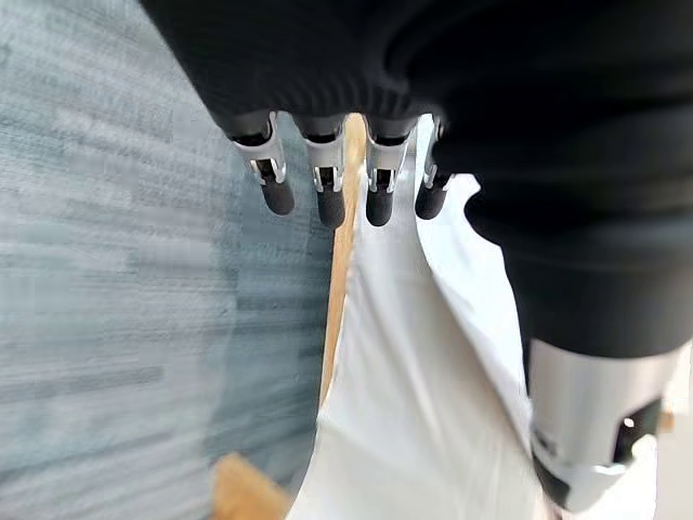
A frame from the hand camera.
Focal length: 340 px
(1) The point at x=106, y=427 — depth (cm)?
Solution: 52.0 cm
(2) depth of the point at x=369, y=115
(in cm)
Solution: 7.6 cm
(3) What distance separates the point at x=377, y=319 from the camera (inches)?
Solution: 16.5 in
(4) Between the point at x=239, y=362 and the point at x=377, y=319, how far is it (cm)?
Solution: 36.4 cm
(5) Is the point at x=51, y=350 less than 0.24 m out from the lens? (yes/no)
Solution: No
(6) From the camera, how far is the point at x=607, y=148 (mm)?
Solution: 45 mm
